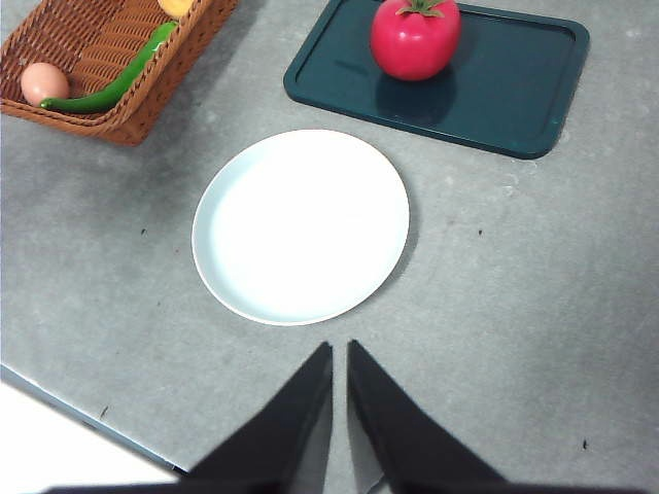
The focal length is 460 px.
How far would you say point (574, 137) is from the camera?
1.324 feet

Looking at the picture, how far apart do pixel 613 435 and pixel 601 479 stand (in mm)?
28

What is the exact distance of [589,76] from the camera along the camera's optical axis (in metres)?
0.428

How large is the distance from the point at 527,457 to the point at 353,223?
21.3cm

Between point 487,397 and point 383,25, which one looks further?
point 383,25

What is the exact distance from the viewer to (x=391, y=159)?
0.424 metres

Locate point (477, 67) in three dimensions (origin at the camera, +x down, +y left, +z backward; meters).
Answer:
(-0.171, -0.134, -0.448)

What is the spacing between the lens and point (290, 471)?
69 millimetres

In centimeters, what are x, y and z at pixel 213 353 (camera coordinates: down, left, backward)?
(8.6, 9.9, -37.1)

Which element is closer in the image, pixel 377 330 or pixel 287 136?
pixel 377 330

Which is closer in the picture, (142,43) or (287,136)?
(287,136)

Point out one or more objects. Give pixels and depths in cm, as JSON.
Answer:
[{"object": "tomato", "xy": [415, 37], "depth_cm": 39.3}, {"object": "tray", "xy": [516, 93], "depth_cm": 42.7}, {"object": "plate", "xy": [301, 226], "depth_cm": 40.4}, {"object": "egg", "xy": [43, 84], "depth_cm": 46.8}, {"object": "long green pepper", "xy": [114, 86], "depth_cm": 46.8}, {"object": "basket", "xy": [114, 57], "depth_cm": 53.8}]

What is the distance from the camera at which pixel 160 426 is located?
35.3 cm

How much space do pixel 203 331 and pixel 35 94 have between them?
308 millimetres

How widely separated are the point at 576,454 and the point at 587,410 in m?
0.030

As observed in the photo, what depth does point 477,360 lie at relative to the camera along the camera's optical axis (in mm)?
338

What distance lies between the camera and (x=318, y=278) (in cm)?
38.0

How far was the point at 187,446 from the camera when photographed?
1.128 ft
